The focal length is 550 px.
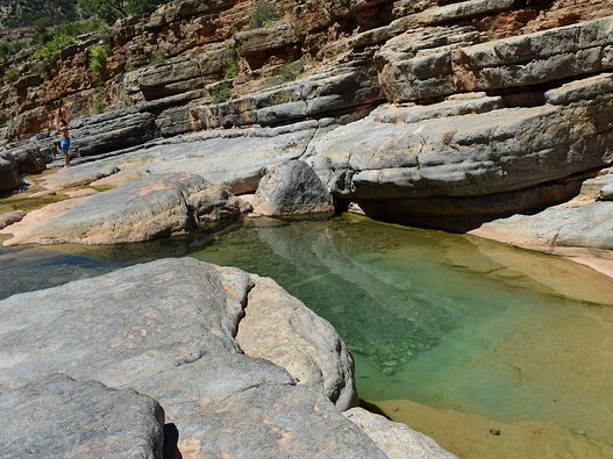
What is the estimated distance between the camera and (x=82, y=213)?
987cm

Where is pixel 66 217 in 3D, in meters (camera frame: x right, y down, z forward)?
(-4.21, -0.21, 9.84)

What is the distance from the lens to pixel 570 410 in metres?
3.96

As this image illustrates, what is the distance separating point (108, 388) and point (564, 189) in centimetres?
722

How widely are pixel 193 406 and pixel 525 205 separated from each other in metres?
6.68

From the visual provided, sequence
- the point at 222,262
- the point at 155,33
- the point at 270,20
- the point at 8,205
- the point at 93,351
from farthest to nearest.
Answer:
1. the point at 155,33
2. the point at 270,20
3. the point at 8,205
4. the point at 222,262
5. the point at 93,351

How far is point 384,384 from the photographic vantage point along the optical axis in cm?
471

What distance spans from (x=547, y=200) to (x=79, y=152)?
15808 mm

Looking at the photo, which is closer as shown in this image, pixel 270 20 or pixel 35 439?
pixel 35 439

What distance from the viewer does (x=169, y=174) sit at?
1112cm

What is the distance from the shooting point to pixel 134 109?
20.0 m

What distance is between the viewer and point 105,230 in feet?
30.8

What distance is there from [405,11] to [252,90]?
6559mm

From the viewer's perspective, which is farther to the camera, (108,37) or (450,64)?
(108,37)

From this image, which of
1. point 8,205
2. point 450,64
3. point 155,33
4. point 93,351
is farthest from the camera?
point 155,33

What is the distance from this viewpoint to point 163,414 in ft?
8.29

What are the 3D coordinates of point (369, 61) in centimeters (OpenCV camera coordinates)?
(149, -399, 1277)

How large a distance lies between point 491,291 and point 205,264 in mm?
3301

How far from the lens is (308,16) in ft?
54.8

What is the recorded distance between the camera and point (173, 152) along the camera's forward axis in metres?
15.5

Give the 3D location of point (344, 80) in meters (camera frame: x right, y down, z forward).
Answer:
(0.89, -3.43, 12.49)

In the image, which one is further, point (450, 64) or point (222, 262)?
point (450, 64)

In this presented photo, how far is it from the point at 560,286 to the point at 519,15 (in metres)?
7.25
